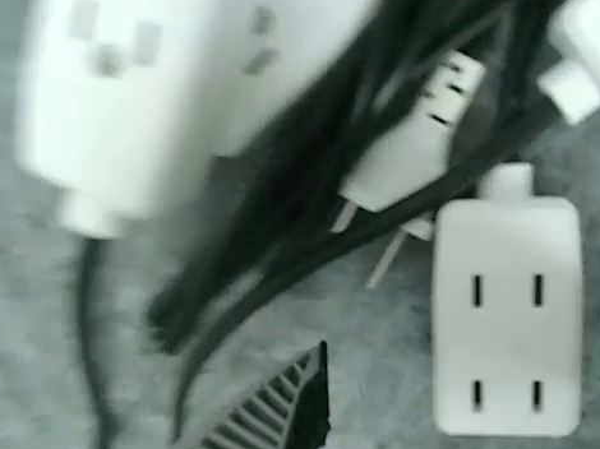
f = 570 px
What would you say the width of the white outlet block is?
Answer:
1.2 inches
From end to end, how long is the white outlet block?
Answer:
2.3 inches
